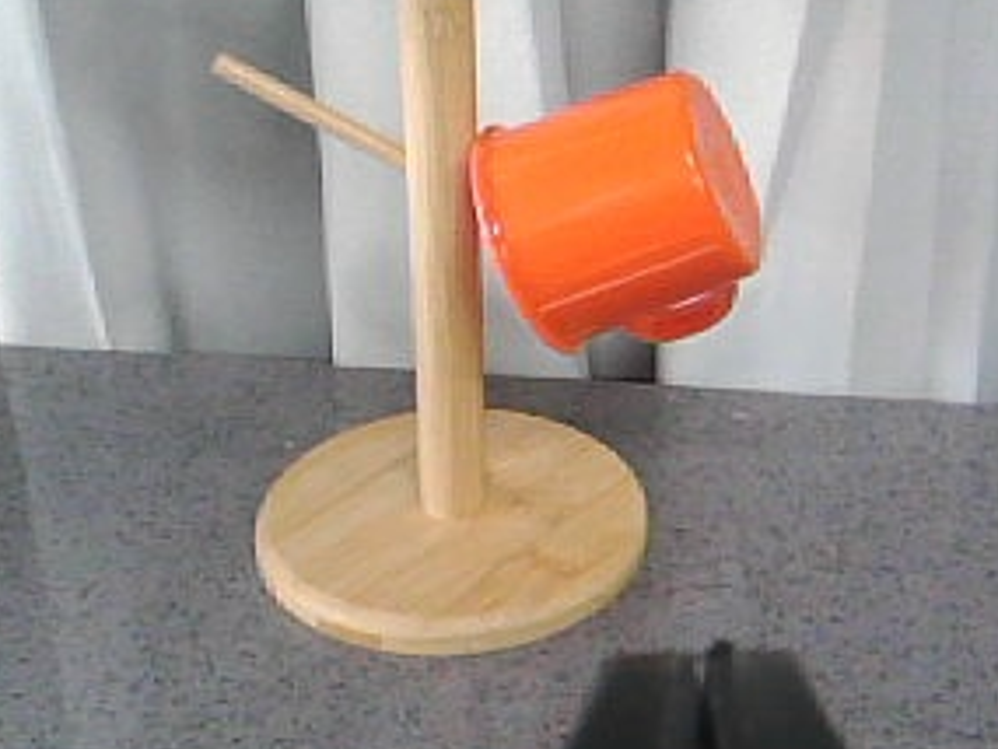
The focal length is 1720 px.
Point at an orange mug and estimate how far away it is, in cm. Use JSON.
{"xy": [614, 201], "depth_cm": 49.8}
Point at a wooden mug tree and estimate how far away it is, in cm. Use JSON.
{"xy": [449, 526], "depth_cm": 57.8}
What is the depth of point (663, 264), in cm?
50.8
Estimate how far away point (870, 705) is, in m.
0.53
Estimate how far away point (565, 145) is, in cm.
50.6
